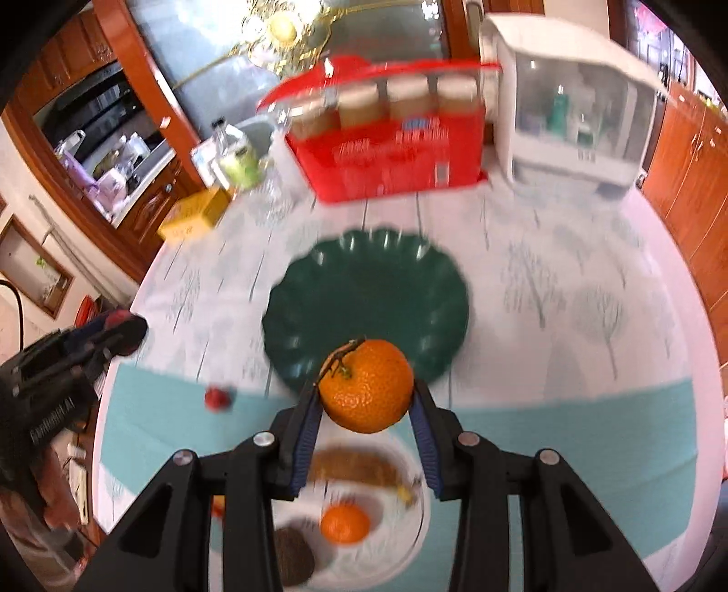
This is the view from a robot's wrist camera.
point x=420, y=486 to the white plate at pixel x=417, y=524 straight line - 40 mm
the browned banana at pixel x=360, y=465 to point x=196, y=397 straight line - 253 mm
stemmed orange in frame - yes
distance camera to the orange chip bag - no orange chip bag visible
